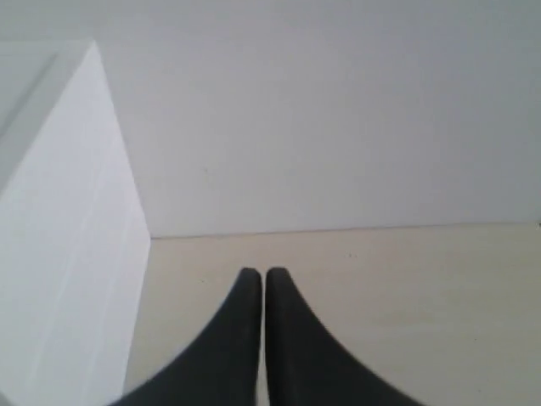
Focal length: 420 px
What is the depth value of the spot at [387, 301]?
Approximately 39.5cm
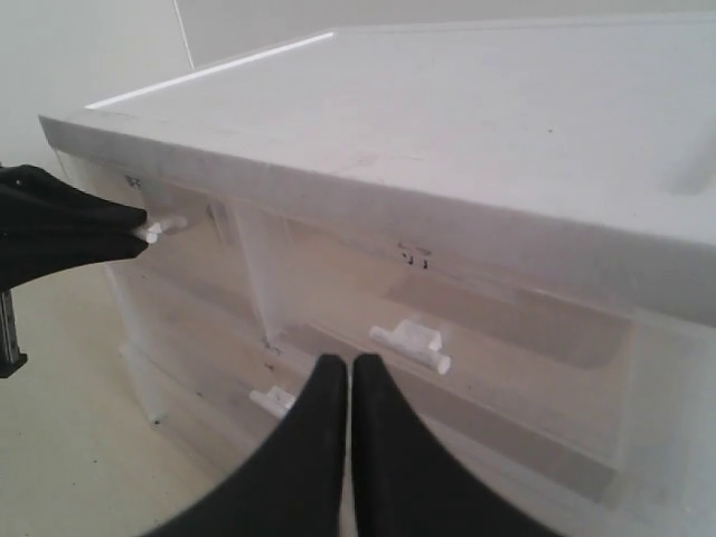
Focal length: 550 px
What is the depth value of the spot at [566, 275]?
Approximately 12.7cm
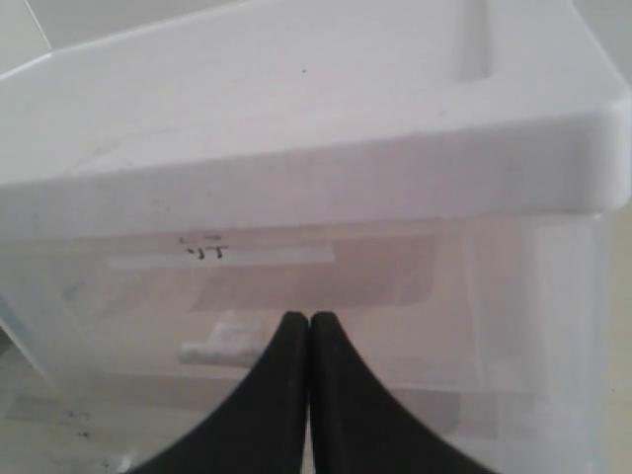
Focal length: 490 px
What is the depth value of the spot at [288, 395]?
Approximately 8.1cm
